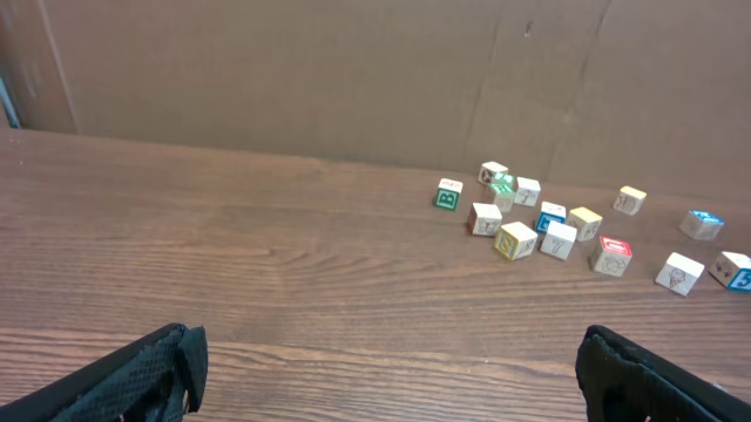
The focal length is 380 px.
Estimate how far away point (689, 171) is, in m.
0.639
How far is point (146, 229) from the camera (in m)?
0.404
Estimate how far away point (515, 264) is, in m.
0.425
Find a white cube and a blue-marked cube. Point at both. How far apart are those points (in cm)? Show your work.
White cube: at (678, 274), depth ≈ 40.5 cm
Blue-marked cube: at (702, 224), depth ≈ 51.2 cm
Gap across the image ≈ 12.8 cm
Depth gap = 51.2 - 40.5 = 10.7 cm
Total distance = sqrt(gap across the image^2 + depth gap^2) = sqrt(12.8^2 + 10.7^2) = 16.7 cm
